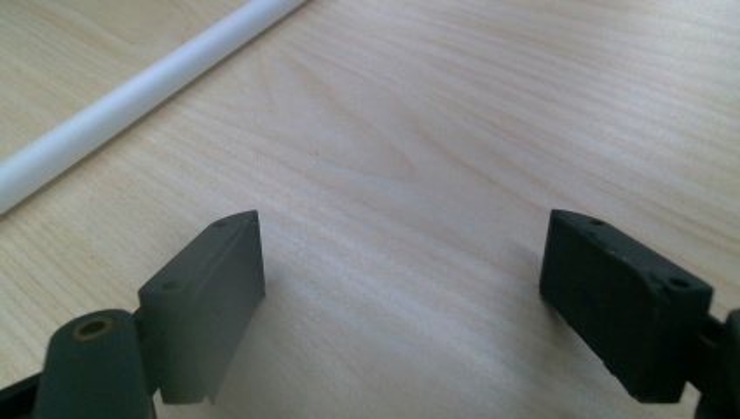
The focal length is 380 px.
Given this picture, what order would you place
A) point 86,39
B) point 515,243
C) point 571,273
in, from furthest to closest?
1. point 86,39
2. point 515,243
3. point 571,273

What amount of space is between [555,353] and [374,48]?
126 mm

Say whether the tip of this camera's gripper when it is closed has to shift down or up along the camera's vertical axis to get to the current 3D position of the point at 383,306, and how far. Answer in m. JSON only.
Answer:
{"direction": "down", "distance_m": 0.020}

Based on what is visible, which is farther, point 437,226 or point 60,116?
point 60,116

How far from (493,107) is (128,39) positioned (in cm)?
15.0

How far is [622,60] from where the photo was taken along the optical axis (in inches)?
5.91

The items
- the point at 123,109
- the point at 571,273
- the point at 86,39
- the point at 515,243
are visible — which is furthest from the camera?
the point at 86,39

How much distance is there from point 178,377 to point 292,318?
4.1 cm

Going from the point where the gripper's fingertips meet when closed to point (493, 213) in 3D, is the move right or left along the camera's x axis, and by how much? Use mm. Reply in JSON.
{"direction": "right", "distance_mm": 29}

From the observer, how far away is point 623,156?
0.127m

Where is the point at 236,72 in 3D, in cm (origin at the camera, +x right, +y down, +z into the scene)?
(-5.2, -5.3, 14.7)

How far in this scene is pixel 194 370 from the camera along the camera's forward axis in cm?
6.2

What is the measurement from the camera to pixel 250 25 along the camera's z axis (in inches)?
6.11

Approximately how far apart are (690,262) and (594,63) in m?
0.084

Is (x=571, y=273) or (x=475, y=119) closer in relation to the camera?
(x=571, y=273)

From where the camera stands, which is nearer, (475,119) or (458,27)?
(475,119)

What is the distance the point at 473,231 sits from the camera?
0.114 metres

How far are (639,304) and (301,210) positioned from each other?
0.087m

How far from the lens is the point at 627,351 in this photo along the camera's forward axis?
0.067 meters

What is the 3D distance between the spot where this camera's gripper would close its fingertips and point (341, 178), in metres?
0.026

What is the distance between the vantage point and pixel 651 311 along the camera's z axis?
0.061m

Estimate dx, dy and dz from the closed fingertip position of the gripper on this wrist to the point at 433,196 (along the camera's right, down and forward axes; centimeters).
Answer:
(1.1, -1.1, 0.7)

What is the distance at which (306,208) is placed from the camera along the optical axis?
118mm

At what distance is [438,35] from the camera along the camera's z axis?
0.515 ft

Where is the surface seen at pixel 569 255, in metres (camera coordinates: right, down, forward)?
(0.043, 0.010, 0.081)

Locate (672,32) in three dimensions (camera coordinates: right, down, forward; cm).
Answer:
(12.7, -7.4, 15.8)

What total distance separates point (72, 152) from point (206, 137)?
4.4 centimetres
